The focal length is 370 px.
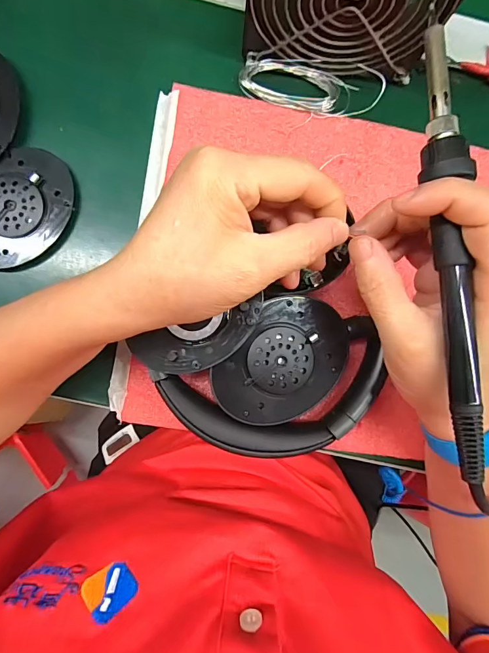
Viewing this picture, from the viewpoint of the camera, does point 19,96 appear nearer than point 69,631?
No

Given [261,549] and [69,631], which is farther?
[261,549]

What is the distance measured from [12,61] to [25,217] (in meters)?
0.108

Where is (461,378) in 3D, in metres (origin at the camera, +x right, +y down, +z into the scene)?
(0.094, 0.023, 0.164)

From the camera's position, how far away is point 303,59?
259mm

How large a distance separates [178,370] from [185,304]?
0.070m

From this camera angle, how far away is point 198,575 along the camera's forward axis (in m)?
0.213

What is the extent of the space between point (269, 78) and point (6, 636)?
35.1cm

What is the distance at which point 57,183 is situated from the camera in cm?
25.2

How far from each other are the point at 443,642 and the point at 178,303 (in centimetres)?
27.3

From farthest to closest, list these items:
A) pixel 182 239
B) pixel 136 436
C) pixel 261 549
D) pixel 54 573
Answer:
1. pixel 136 436
2. pixel 261 549
3. pixel 54 573
4. pixel 182 239

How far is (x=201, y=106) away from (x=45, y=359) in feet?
0.643

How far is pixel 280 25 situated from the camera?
0.231m

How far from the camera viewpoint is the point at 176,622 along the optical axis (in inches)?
7.26

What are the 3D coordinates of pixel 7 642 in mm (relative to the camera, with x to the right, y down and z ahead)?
(-103, 137, 162)

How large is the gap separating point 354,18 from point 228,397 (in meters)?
0.239

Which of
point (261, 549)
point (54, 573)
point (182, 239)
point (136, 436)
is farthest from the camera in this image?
point (136, 436)

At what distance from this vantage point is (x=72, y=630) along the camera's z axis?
0.171 meters

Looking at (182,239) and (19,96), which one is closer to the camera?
(182,239)

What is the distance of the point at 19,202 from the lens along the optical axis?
0.809 feet

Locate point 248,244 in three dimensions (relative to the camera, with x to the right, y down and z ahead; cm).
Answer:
(0.2, -3.5, 16.0)

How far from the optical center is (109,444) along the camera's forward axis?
0.474 metres

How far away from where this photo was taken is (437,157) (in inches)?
6.50
